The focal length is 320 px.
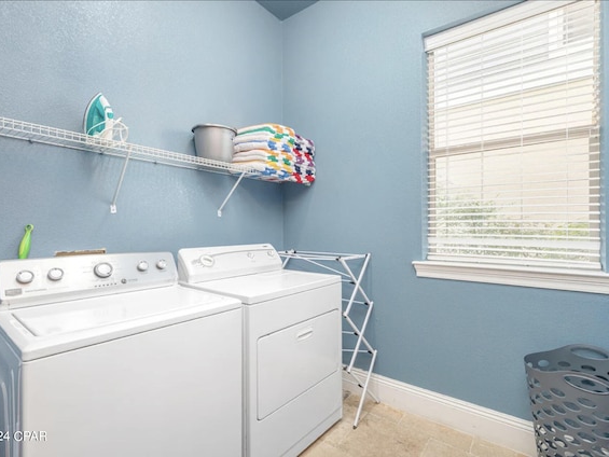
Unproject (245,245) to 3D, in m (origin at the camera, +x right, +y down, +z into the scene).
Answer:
(-0.39, 0.11, 2.10)

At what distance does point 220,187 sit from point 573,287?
6.53 feet

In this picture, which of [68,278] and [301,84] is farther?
[301,84]

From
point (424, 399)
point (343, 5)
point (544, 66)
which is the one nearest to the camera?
point (544, 66)

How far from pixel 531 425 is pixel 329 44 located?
258 centimetres

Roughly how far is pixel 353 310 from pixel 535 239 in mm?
1142

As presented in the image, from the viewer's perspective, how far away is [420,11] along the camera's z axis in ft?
6.07

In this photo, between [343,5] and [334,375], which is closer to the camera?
[334,375]

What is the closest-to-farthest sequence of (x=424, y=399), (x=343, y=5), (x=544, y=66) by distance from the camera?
(x=544, y=66) → (x=424, y=399) → (x=343, y=5)

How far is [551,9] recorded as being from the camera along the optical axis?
1518 millimetres

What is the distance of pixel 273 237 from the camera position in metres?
2.47

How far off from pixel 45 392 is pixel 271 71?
237 centimetres

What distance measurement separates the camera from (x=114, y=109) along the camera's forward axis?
1620mm

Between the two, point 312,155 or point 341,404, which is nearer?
point 341,404

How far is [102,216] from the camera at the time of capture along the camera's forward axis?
1.59 metres

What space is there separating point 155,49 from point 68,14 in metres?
0.39

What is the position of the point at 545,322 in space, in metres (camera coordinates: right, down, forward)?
(1.17, 0.46, 1.49)

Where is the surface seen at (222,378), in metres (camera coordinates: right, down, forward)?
(-0.31, 0.57, 1.21)

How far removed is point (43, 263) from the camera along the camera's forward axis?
1.26m

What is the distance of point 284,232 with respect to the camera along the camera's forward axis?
8.39 feet

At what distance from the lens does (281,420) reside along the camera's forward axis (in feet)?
4.73

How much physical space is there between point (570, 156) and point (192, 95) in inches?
81.6

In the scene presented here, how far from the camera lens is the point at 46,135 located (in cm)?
133
